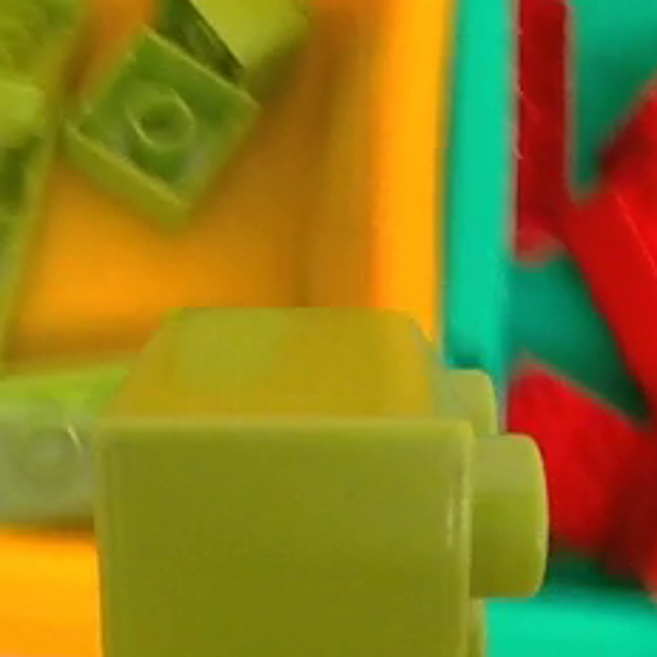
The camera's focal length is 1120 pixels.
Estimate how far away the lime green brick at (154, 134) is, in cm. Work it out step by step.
Physical size ≈ 3.5 cm
Opposite edges: (114, 195), (201, 65)
Size in the image = √((201 - 114)² + (195 - 65)²) = 156 px
Depth = focal length · physical size / size in the image = 1120 · 3.5 / 156 = 25.1 cm
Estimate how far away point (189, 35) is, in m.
0.253
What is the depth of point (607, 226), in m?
0.249
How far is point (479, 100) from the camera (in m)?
0.202
